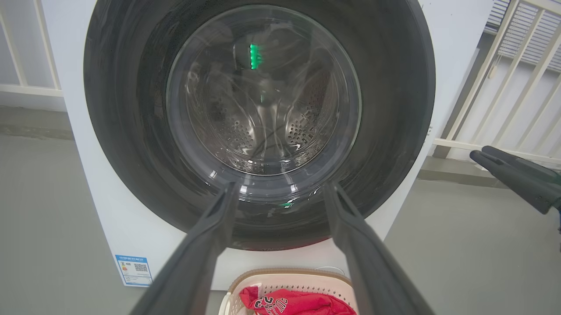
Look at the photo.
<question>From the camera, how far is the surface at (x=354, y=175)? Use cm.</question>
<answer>36.1 cm</answer>
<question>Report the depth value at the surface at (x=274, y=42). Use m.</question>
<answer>0.297 m</answer>
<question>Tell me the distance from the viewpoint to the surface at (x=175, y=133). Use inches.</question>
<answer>13.6 in</answer>
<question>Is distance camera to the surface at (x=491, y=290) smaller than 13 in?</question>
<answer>no</answer>
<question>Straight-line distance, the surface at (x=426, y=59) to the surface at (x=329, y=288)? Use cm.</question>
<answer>47.7 cm</answer>
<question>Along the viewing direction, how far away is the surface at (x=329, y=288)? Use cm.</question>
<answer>47.2 cm</answer>
